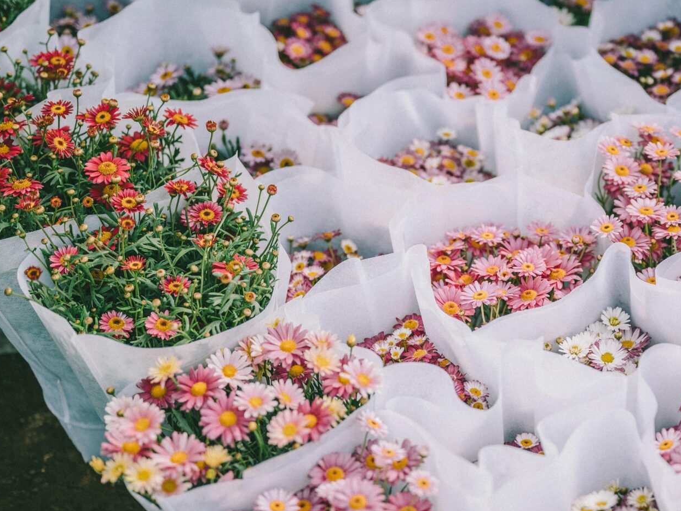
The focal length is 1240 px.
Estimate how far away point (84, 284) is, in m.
1.185
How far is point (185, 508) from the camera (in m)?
1.050
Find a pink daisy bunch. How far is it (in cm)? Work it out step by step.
Position in the image: (232, 409)
Edges: (91, 462), (367, 361)
Size in pixels = sqrt((367 - 91)**2 + (462 - 361)**2) = 294 px
Physical size ~ 25.8 cm
Depth = focal length * physical size / size in pixels = 1240 * 25.8 / 294 = 108.8 cm
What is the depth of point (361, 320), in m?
1.294
